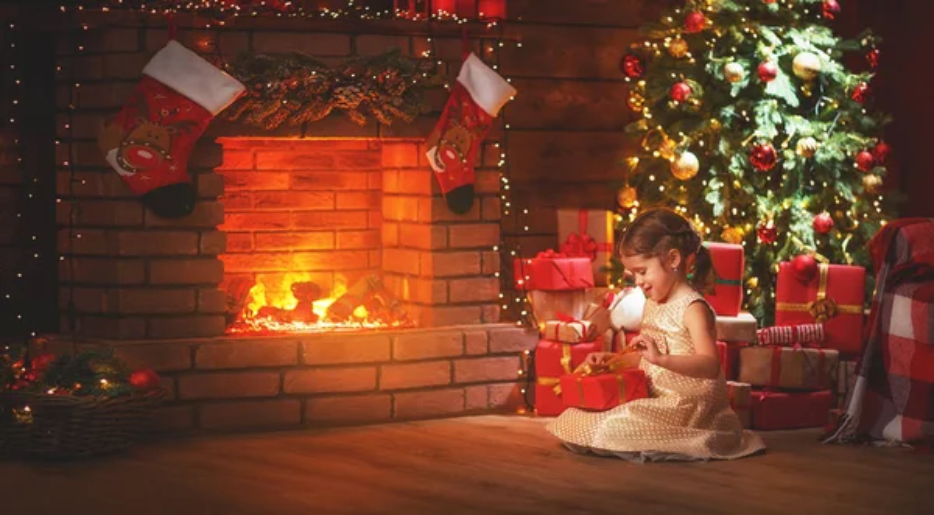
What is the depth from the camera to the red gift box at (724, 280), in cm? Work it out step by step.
Edge pixels: (724, 242), (724, 316)
True span parallel to the image plane ≈ 30.3 cm
Span in the image = 316 - 242 = 74 px
Focal length ≈ 1470 px
Distance = focal length × true span / span in the image = 1470 × 30.3 / 74 = 601.9 cm
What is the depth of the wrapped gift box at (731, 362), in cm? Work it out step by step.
Edge pixels: (729, 342), (729, 380)
True span parallel to the image plane ≈ 15.7 cm
Span in the image = 380 - 342 = 38 px
Distance = focal length × true span / span in the image = 1470 × 15.7 / 38 = 607.3 cm
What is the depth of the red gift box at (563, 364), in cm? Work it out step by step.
Edge pixels: (556, 341), (556, 415)
True span parallel to the image plane ≈ 30.6 cm
Span in the image = 415 - 341 = 74 px
Distance = focal length × true span / span in the image = 1470 × 30.6 / 74 = 607.9 cm
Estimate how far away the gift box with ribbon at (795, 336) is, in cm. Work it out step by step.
Edge pixels: (756, 337), (825, 334)
True span parallel to the image plane ≈ 27.9 cm
Span in the image = √((825 - 756)² + (337 - 334)²) = 69 px
Distance = focal length × true span / span in the image = 1470 × 27.9 / 69 = 594.4 cm
